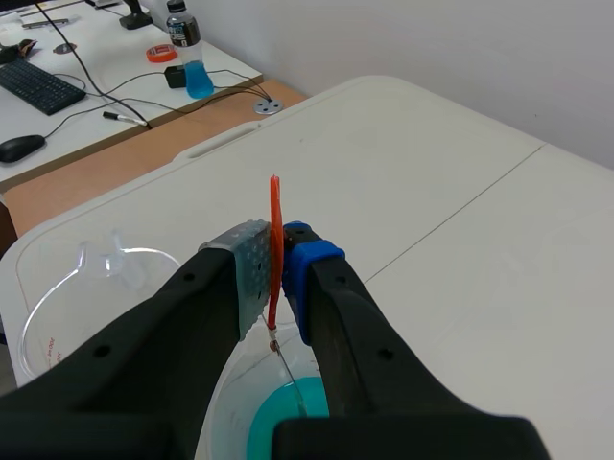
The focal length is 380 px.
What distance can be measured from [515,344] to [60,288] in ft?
1.272

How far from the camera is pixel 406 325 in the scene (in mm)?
302

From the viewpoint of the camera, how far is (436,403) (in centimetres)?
5.5

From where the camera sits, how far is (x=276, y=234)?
0.120m

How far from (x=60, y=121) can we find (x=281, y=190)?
0.819m

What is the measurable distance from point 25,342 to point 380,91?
1.639 ft

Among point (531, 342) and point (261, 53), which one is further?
point (261, 53)

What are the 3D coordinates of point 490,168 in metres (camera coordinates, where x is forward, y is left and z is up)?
(0.421, -0.201, 0.067)

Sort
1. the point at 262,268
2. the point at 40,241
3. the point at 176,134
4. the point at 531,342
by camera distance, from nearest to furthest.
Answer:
the point at 262,268
the point at 531,342
the point at 40,241
the point at 176,134

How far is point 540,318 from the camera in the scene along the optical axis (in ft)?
0.982

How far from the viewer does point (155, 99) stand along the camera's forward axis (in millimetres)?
973

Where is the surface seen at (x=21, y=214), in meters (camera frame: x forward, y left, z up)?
(0.721, 0.567, 0.026)

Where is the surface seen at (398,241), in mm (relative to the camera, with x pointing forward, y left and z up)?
(359, -82, -14)

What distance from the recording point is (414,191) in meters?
0.404

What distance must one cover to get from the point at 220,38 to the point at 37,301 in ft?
3.434

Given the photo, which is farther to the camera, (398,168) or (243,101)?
(243,101)

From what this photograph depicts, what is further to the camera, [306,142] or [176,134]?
[176,134]

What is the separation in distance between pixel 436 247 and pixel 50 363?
33.7 cm

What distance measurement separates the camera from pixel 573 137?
522 mm

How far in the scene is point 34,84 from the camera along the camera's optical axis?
1.041 meters

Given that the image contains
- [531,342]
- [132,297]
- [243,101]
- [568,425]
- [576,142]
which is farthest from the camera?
[243,101]

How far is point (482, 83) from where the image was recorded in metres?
0.586

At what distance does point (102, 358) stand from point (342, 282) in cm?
5.3
